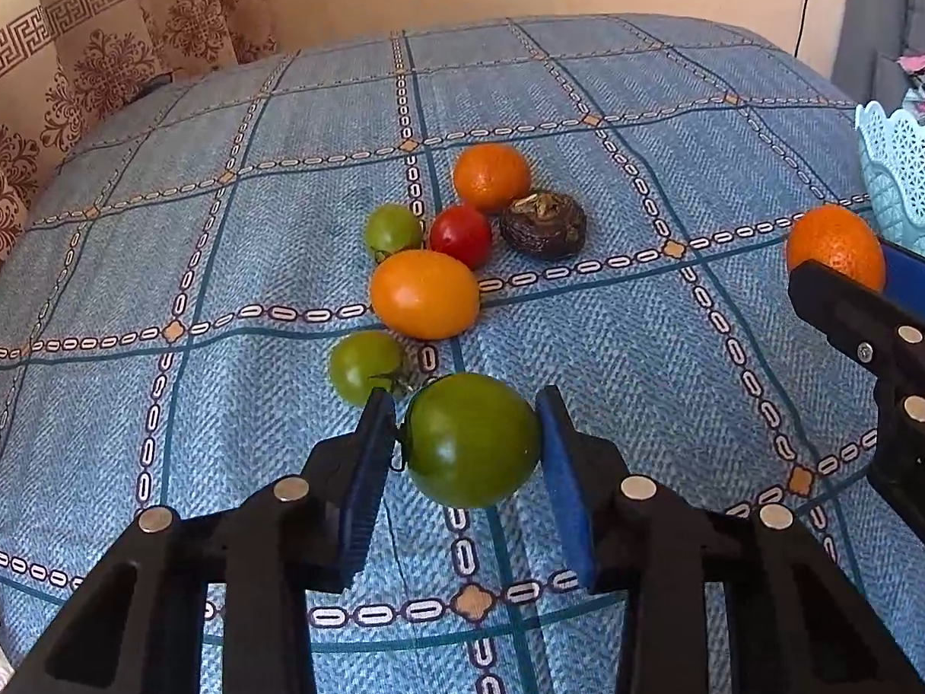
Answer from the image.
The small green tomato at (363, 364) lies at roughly 0.16m from the camera.
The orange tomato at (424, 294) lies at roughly 0.18m from the camera.
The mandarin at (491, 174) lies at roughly 0.23m from the camera.
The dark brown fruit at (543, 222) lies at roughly 0.21m from the camera.
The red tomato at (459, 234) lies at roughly 0.21m from the camera.
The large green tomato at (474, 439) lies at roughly 0.10m from the camera.
